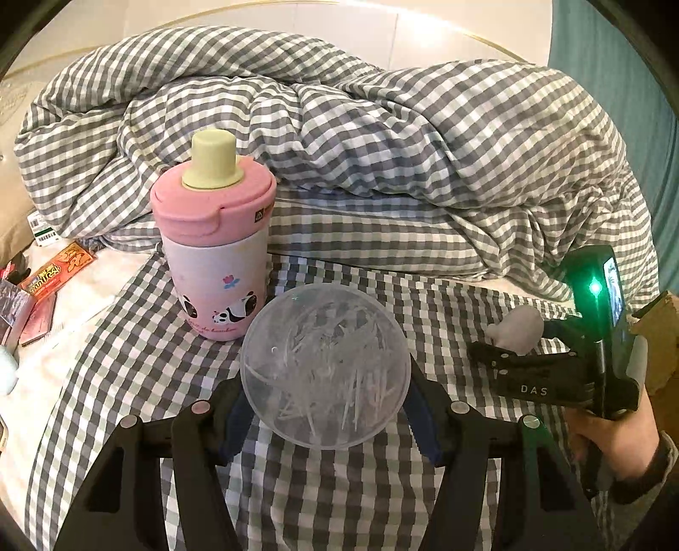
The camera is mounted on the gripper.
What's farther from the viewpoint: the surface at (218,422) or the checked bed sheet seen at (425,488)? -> the checked bed sheet seen at (425,488)
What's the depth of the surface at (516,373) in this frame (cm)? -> 16.2 cm
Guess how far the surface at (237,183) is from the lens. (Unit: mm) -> 140 mm
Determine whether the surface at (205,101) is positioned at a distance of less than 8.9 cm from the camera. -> no
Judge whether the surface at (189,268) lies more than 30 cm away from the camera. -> no
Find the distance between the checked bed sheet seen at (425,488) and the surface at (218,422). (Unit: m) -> 0.151 m
